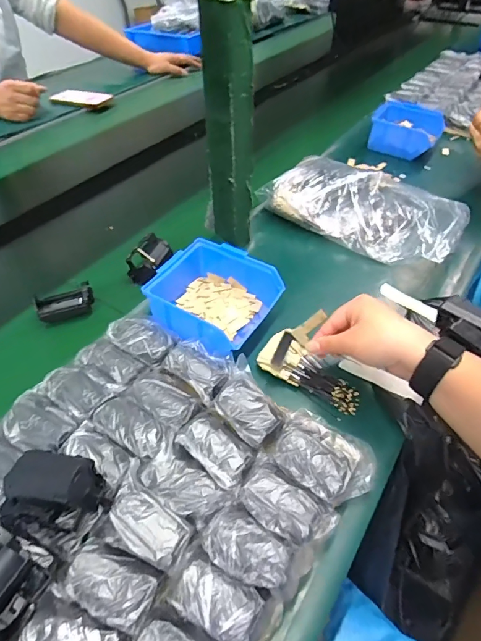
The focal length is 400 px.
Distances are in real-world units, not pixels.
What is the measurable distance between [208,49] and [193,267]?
0.837 feet

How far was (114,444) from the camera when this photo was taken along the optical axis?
1.205 ft

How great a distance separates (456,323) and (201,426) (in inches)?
9.89

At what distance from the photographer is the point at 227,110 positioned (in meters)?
0.47

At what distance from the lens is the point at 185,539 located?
0.32 meters

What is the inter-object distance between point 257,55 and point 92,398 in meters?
1.81

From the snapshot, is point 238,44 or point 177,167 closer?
point 238,44

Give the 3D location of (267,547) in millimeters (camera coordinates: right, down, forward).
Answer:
(21, 175, 311)

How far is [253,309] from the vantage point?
529mm

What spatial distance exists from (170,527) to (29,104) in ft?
3.45

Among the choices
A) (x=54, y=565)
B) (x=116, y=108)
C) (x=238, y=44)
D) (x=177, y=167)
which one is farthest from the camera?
(x=116, y=108)

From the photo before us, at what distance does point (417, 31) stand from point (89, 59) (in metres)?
1.43

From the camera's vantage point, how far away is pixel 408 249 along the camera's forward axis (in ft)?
2.02

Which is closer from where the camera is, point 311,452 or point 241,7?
point 311,452

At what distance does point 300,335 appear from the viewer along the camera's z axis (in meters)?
0.44

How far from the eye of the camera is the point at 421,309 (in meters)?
0.55

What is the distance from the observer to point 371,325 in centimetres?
39.5

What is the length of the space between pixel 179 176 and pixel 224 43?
0.53 metres

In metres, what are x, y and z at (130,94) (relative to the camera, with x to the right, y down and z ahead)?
(-0.307, -0.629, 1.124)

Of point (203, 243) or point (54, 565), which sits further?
point (203, 243)

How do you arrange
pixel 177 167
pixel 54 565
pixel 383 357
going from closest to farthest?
pixel 54 565 → pixel 383 357 → pixel 177 167

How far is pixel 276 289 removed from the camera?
52.0cm

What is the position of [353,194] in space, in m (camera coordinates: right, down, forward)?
(0.181, -0.202, 0.645)
